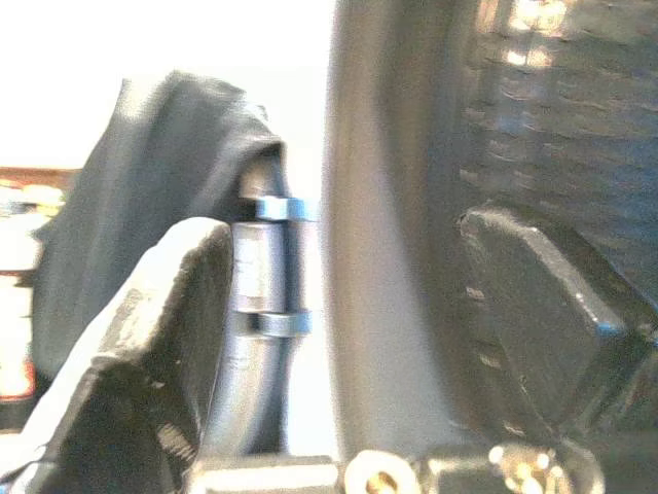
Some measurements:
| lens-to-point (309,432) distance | 29.1 centimetres. |
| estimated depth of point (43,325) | 43.5 centimetres. |
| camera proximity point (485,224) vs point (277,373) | Point (485,224). |
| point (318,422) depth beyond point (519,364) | 20.5 centimetres. |
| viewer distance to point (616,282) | 6.4 centimetres. |
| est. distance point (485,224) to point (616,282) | 2.9 centimetres. |
